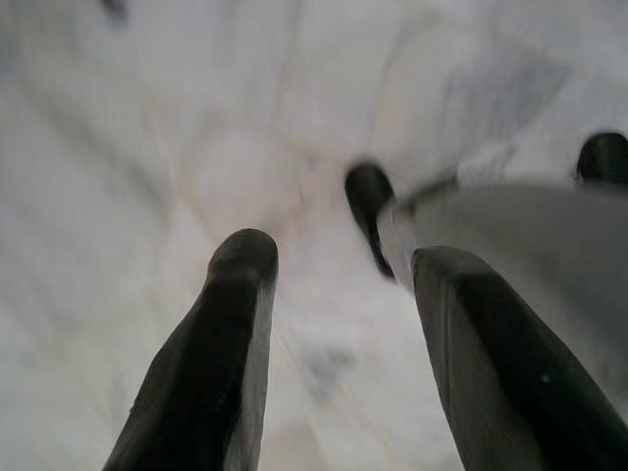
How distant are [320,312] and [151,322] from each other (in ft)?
0.969

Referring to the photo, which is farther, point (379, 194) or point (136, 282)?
point (136, 282)

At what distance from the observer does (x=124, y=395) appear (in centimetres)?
75.3

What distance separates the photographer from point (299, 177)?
62.8 cm

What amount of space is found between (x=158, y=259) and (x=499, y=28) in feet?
2.075

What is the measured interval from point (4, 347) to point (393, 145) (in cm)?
82.6

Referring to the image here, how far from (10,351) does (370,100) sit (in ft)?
2.698

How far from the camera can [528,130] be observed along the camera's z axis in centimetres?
59.2

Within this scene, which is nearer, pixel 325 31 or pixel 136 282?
pixel 325 31

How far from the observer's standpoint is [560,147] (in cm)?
59.3

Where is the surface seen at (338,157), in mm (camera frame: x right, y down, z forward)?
(38, -120, 618)

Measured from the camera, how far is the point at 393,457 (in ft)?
2.311

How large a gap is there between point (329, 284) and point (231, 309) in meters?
0.595

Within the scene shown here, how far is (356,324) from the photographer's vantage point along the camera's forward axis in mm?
665

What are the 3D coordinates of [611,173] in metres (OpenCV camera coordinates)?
(0.424, -0.089, 0.565)

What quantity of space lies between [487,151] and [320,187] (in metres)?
0.258

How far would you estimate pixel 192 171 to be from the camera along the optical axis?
63.7 centimetres

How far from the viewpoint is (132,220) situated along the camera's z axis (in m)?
0.662

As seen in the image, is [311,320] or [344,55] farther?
[311,320]

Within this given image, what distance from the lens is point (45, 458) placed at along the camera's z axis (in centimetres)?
83.1

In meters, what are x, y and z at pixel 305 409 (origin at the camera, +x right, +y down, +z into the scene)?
(-0.015, 0.303, 0.700)
